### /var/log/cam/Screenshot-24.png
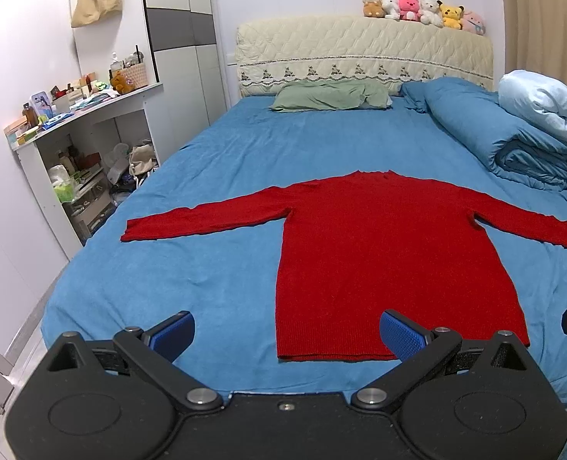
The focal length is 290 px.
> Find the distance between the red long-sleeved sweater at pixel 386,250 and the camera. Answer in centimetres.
Close to 53 centimetres.
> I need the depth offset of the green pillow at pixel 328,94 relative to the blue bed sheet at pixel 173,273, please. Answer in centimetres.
I'd say 97 centimetres.
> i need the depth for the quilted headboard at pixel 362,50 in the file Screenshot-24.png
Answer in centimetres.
About 165 centimetres from the camera.
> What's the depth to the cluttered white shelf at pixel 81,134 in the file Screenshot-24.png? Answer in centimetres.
122 centimetres, roughly.
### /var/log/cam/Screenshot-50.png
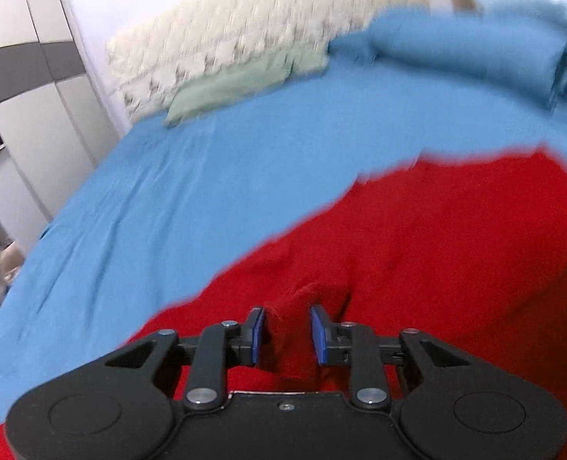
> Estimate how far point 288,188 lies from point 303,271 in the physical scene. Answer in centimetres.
Close to 15 centimetres.
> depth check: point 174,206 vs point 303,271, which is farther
That would be point 174,206.
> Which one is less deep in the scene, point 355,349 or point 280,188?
That would be point 355,349.
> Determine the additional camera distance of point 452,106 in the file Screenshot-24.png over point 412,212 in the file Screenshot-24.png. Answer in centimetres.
I'd say 40 centimetres.
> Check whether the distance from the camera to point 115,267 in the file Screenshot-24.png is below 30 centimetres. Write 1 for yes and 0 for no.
0
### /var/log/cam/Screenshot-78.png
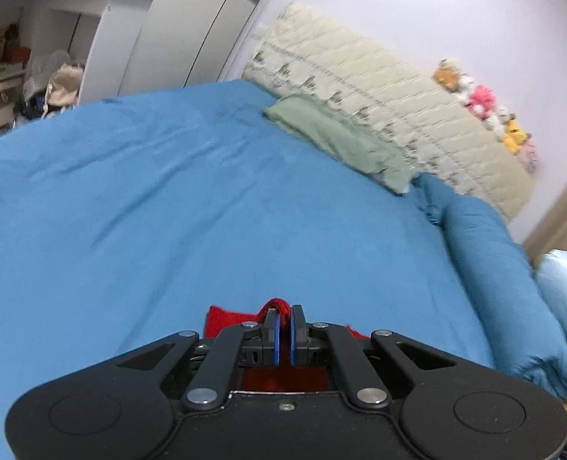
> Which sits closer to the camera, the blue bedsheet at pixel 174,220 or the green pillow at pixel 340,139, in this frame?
The nearer one is the blue bedsheet.
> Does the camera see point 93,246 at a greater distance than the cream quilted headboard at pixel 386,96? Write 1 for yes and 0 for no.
0
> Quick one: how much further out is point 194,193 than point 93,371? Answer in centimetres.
Depth difference is 42 centimetres.
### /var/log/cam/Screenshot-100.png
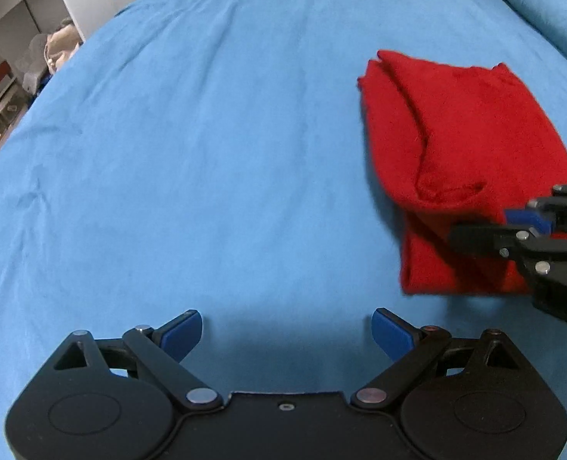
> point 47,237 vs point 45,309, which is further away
The more distant is point 47,237.
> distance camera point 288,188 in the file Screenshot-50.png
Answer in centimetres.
Its depth is about 37 centimetres.
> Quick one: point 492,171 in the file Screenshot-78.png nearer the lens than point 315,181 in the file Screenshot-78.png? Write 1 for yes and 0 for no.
0
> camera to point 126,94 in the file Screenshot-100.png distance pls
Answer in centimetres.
It's 29 centimetres away.
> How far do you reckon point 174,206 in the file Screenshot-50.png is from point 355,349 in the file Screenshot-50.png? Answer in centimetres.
40 centimetres
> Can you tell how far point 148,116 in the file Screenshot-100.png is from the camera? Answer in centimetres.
Roughly 26 centimetres from the viewpoint.
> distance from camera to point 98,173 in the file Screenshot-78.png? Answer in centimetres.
Roughly 39 centimetres from the viewpoint.
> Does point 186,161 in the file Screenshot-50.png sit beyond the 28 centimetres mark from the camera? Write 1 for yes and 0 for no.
1
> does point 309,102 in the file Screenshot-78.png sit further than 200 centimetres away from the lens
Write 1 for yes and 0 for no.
0
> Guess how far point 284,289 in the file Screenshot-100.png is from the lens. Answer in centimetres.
Maybe 18 centimetres.
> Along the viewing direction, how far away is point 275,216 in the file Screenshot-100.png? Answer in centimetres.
Maybe 20 centimetres.
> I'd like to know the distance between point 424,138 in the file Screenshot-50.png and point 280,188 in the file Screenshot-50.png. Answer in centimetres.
Around 24 centimetres.
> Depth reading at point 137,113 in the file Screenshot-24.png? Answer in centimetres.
It's about 119 centimetres away.
